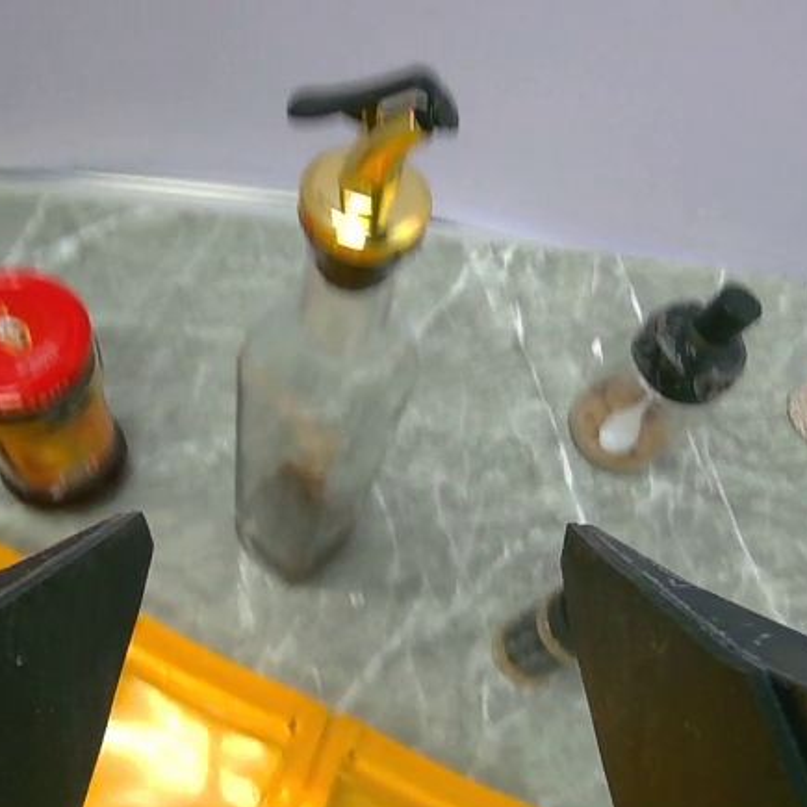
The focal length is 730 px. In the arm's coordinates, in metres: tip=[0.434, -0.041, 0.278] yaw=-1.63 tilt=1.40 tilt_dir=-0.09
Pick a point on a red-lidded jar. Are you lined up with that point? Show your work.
Red-lidded jar: at (8, 353)
Going straight down, the gripper lands at: (284, 713)
Gap right in the image ~ -0.126 m
Gap up in the image ~ 0.115 m
Image right, in the arm's axes = (cos(yaw), sin(yaw)) = (cos(-1.63), sin(-1.63)) = (-0.059, -0.998)
Image up, in the arm's axes = (-sin(yaw), cos(yaw)) = (0.998, -0.059)
Move = gap right * image right + gap up * image up = -0.126 * (-0.059, -0.998) + 0.115 * (0.998, -0.059) = (0.122, 0.119) m
Goal = tip + move = (0.434, -0.041) + (0.122, 0.119) = (0.556, 0.078) m
Length of the move = sqrt(0.122**2 + 0.119**2) = 0.170 m
Lined up (within 0.02 m)? 0.170 >= 0.02, so no
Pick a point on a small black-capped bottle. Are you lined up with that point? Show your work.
Small black-capped bottle: at (685, 360)
Going straight down, the gripper lands at: (284, 713)
Gap right in the image ~ 0.193 m
Gap up in the image ~ 0.176 m
Image right, in the arm's axes = (cos(yaw), sin(yaw)) = (cos(-1.63), sin(-1.63)) = (-0.059, -0.998)
Image up, in the arm's axes = (-sin(yaw), cos(yaw)) = (0.998, -0.059)
Move = gap right * image right + gap up * image up = 0.193 * (-0.059, -0.998) + 0.176 * (0.998, -0.059) = (0.164, -0.203) m
Goal = tip + move = (0.434, -0.041) + (0.164, -0.203) = (0.598, -0.244) m
Length of the move = sqrt(0.164**2 + (-0.203)**2) = 0.261 m
Lined up (within 0.02 m)? 0.261 >= 0.02, so no
